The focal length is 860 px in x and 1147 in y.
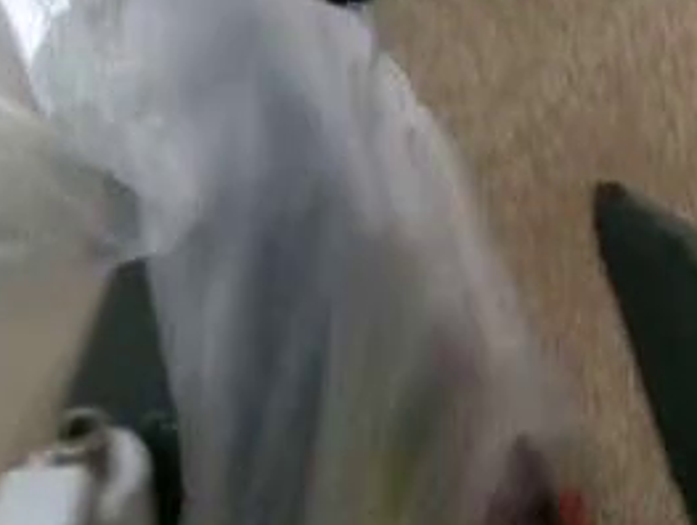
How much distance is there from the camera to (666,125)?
0.397m

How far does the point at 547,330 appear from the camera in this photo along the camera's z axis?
0.397 m

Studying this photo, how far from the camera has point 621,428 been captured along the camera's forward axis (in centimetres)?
36.6

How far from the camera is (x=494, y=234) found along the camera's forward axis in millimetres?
429

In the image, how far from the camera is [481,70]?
1.524 feet
